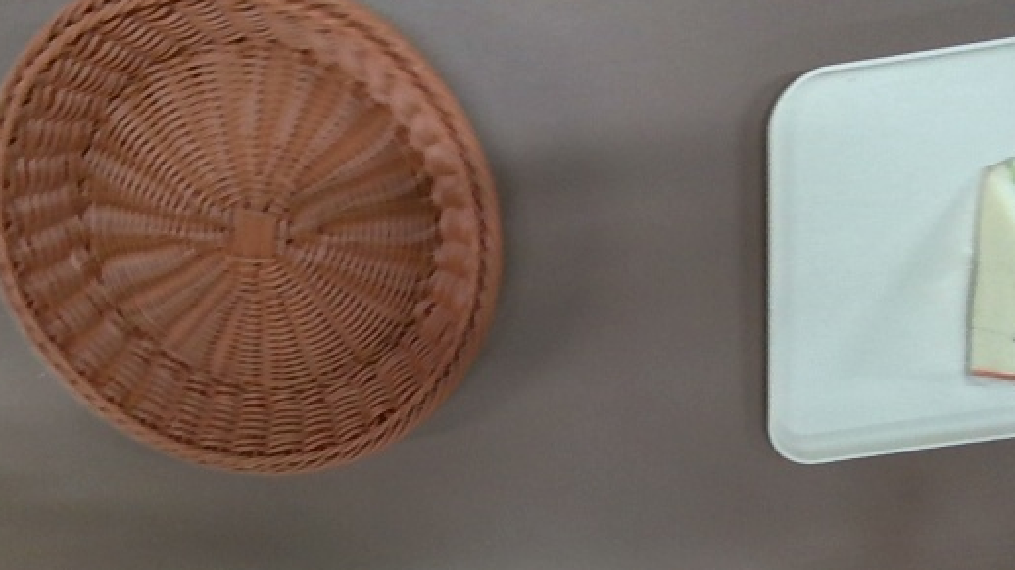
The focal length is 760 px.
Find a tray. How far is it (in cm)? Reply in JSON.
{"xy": [857, 253], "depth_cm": 48.5}
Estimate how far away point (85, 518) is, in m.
0.567
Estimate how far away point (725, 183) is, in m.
0.468
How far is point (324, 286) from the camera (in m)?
0.483
